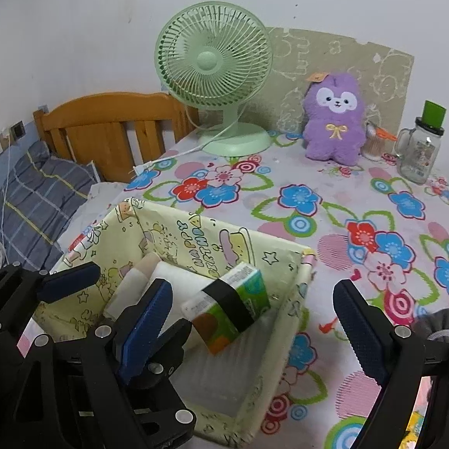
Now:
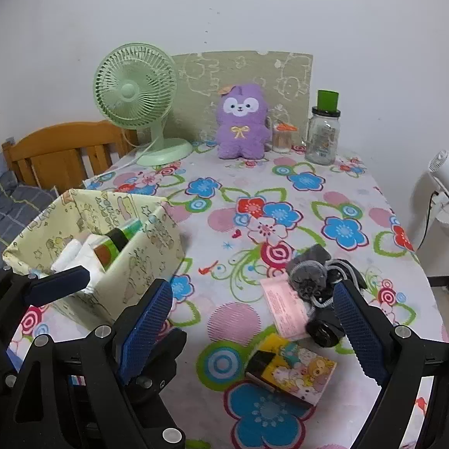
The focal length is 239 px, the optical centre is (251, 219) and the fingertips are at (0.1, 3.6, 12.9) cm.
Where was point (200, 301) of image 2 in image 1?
[326, 371]
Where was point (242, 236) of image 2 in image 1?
[362, 279]
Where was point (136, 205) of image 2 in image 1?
[254, 248]
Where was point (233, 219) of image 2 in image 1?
[347, 251]
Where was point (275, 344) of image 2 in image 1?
[412, 422]
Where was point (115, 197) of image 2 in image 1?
[215, 228]
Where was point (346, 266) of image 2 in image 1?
out of view
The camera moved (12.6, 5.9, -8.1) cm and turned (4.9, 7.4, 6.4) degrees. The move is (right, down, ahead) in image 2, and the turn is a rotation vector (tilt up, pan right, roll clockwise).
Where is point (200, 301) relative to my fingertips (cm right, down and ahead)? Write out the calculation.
Match in image 1: (326, 371)
Lens distortion: too large to triangulate
Depth ≈ 26.6 cm
Right of the camera ≈ -6.0 cm
Down from the camera ≈ 9.8 cm
Offset = (right, down, depth) − fingertips = (-6.0, 9.8, 26.6) − (0.1, 3.6, 12.9) = (-6.1, 6.2, 13.7) cm
Between the fingers? no
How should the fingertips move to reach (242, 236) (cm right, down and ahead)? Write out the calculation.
Match in image 1: (362, 279)
Lens distortion: too large to triangulate
Depth ≈ 35.9 cm
Right of the camera ≈ -1.4 cm
Down from the camera ≈ 2.7 cm
Offset = (right, down, depth) − fingertips = (-1.4, 2.7, 35.9) − (0.1, 3.6, 12.9) = (-1.5, -0.9, 23.0) cm
Between the fingers? no
